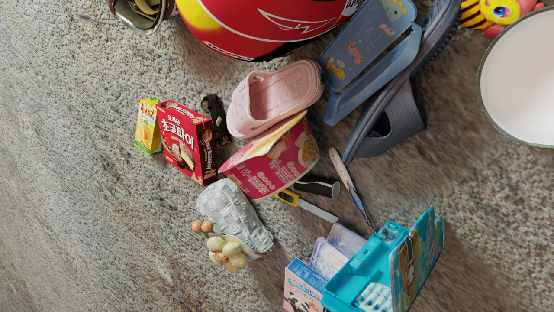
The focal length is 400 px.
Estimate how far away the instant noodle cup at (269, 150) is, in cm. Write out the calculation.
Endpoints: (218, 172), (306, 112)
Actual size ≈ 17.7 cm
Apparent size = √((306 - 218)² + (172 - 112)²) = 107 px
Distance = focal length · actual size / apparent size = 400 · 17.7 / 107 = 66.2 cm
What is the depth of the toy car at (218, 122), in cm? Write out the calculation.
Endpoints: (207, 93), (226, 147)
Actual size ≈ 11.4 cm
Apparent size = √((226 - 207)² + (147 - 93)²) = 57 px
Distance = focal length · actual size / apparent size = 400 · 11.4 / 57 = 80.0 cm
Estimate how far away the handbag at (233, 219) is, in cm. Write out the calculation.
Endpoints: (207, 186), (253, 260)
Actual size ≈ 17.1 cm
Apparent size = √((253 - 207)² + (260 - 186)²) = 87 px
Distance = focal length · actual size / apparent size = 400 · 17.1 / 87 = 78.6 cm
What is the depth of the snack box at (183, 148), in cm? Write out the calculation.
Endpoints: (181, 104), (196, 181)
Actual size ≈ 16.0 cm
Apparent size = √((196 - 181)² + (181 - 104)²) = 78 px
Distance = focal length · actual size / apparent size = 400 · 16.0 / 78 = 82.1 cm
